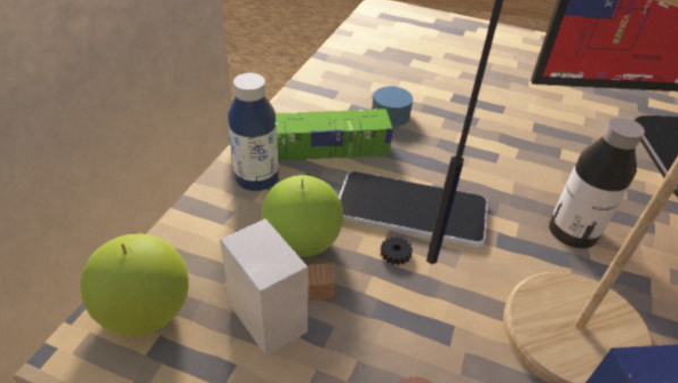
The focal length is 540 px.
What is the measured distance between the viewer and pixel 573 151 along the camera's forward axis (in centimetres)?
67.1

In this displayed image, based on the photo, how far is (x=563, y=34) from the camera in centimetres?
55.7

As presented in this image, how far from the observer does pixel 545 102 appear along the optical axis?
29.66 inches

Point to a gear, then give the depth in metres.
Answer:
(393, 246), 0.530 metres

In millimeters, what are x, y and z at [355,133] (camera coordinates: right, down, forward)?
(18, -66, 619)

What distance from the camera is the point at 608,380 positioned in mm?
270

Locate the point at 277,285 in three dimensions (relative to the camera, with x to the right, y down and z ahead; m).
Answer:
(-0.045, 0.069, 0.389)

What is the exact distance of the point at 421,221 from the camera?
0.556m

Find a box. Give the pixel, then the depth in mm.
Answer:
(265, 285), 385 mm

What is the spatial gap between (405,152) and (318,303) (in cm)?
24.8

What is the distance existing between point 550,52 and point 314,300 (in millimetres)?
355

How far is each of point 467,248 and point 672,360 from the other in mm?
282

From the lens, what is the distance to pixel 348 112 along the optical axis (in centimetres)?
64.3

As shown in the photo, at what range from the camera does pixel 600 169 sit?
0.489 m

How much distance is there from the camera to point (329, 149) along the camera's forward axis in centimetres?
63.0
